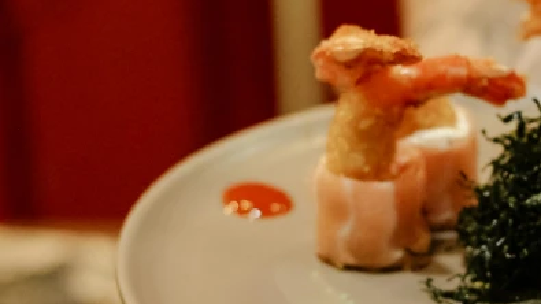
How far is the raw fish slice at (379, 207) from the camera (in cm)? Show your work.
Endpoints: (397, 150), (397, 266)
Actual size ≈ 3.5 cm
Apparent size = 266 - 150 = 116 px
Focal length ≈ 2610 px
Depth = focal length × actual size / apparent size = 2610 × 3.5 / 116 = 78.8 cm
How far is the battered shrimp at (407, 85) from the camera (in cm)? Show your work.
Endpoints: (318, 78), (524, 79)
Actual size ≈ 6.2 cm
Apparent size = √((524 - 318)² + (79 - 78)²) = 206 px
Depth = focal length × actual size / apparent size = 2610 × 6.2 / 206 = 78.6 cm
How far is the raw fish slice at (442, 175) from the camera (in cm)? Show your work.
Endpoints: (418, 131), (454, 226)
Actual size ≈ 3.2 cm
Apparent size = √((454 - 418)² + (226 - 131)²) = 102 px
Depth = focal length × actual size / apparent size = 2610 × 3.2 / 102 = 81.9 cm
